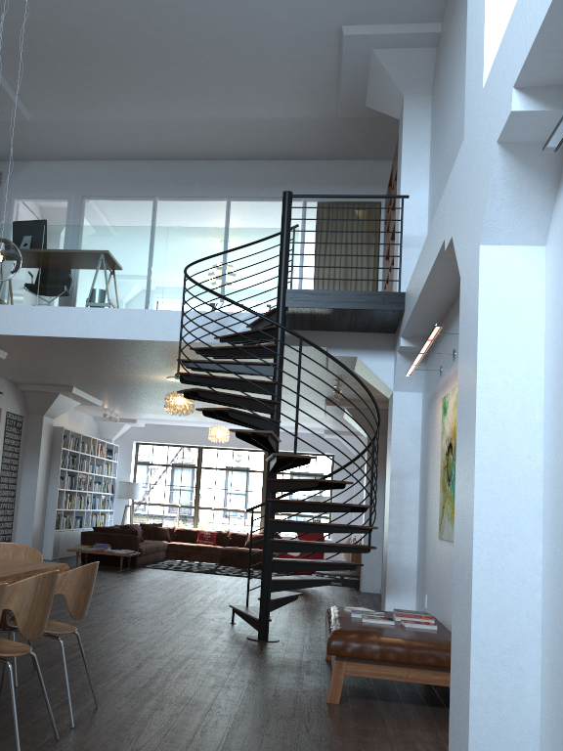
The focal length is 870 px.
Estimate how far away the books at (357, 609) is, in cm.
685.1
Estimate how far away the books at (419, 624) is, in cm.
618.3
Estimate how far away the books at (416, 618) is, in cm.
650.5
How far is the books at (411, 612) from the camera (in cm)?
681.1
